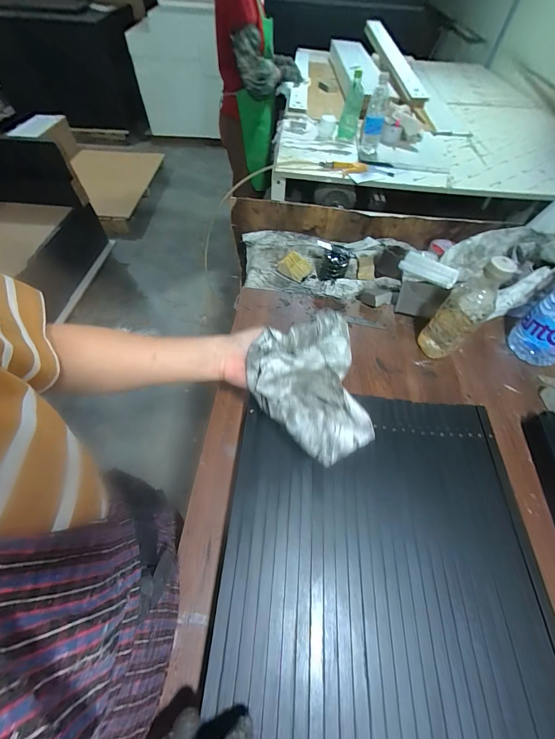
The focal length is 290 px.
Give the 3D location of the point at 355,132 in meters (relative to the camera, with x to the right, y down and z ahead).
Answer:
(0.305, -0.926, 1.137)

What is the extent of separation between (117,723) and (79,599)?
164 millimetres

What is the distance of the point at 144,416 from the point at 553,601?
147.0 centimetres

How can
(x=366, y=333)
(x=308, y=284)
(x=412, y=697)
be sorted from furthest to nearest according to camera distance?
1. (x=308, y=284)
2. (x=366, y=333)
3. (x=412, y=697)

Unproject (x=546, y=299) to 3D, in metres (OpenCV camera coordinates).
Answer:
(0.507, -0.131, 0.548)

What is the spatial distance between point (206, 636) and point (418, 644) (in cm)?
25.4

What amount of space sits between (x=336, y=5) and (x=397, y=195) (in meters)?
1.244

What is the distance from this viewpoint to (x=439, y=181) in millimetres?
1025

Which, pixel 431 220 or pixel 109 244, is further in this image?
pixel 109 244

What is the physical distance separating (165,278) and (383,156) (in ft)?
5.153

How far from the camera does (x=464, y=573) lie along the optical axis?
393 mm

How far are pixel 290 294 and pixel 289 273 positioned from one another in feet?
0.243

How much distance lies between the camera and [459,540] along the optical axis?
41.4cm

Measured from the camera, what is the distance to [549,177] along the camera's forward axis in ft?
3.271

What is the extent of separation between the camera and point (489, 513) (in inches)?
16.89

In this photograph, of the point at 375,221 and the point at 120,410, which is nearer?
the point at 375,221

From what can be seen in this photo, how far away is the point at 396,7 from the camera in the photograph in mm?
1482

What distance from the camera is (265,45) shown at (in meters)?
1.191

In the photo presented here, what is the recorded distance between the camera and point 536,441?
0.499 m

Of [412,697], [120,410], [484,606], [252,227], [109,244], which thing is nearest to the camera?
[412,697]

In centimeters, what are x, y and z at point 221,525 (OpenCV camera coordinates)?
(-7.9, 21.9, 41.0)

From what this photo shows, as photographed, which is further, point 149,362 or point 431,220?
point 431,220

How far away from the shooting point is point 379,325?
0.641m
